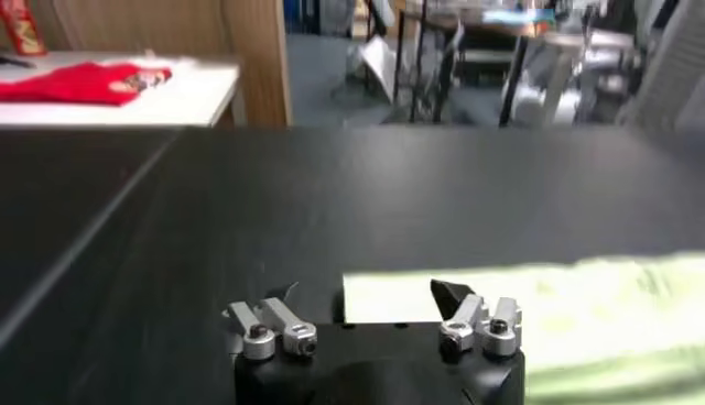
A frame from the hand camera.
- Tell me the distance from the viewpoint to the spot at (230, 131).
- I'd estimate 23.8 inches.
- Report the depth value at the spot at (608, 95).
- The camera is 116.2 inches from the spot at (608, 95).
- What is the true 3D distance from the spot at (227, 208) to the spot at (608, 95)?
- approx 137.9 inches
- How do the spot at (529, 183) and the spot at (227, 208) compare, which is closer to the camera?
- Closer: the spot at (227, 208)
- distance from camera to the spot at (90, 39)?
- 46.4 inches, roughly.
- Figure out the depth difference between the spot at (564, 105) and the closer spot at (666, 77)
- by 54.5 inches
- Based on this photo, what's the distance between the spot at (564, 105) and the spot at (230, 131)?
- I get 110.8 inches.
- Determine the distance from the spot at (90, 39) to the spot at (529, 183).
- Around 55.0 inches, point to point.
